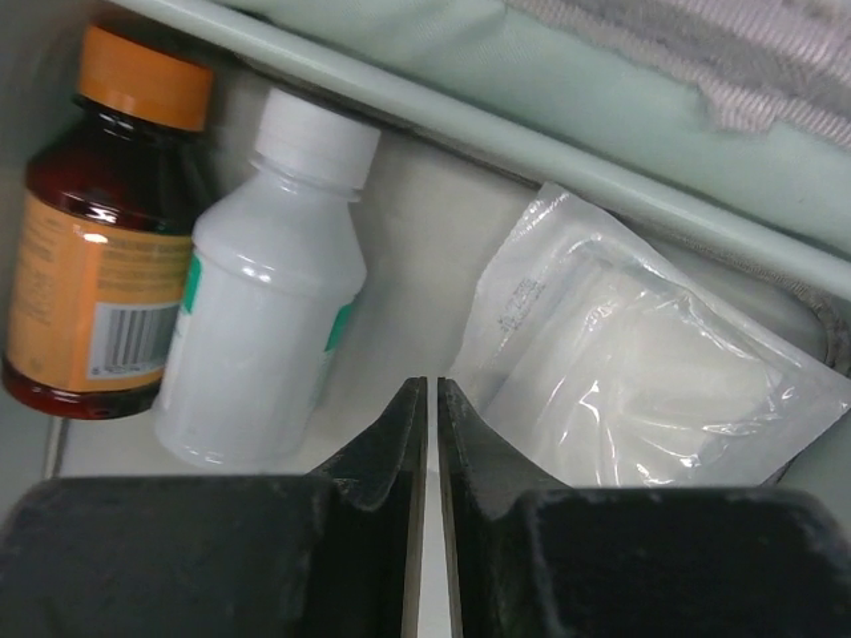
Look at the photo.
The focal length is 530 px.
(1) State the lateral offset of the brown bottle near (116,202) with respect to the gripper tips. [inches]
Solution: left 3.0
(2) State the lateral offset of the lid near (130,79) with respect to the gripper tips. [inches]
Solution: left 2.7
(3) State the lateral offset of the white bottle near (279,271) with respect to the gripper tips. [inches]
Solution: left 1.4
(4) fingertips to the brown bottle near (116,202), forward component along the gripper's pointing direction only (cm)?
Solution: 2.1
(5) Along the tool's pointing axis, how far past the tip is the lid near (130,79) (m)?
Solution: 0.039
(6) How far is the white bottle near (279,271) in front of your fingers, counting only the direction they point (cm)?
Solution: 0.8
